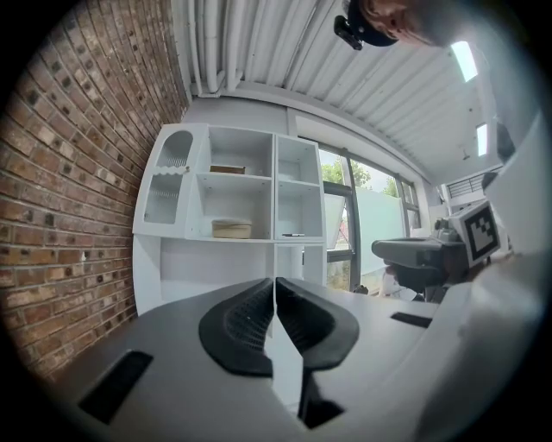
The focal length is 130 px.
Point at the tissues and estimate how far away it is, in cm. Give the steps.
Location: (232, 229)
Edge pixels: (211, 228), (251, 228)
Size in the image = 251 - 211 = 40 px
Actual size ≈ 20.8 cm
Depth = focal length × actual size / size in the image = 130 × 20.8 / 40 = 67.6 cm
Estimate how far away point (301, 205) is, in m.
0.946
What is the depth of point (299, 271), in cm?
93.5
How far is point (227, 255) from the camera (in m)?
0.834
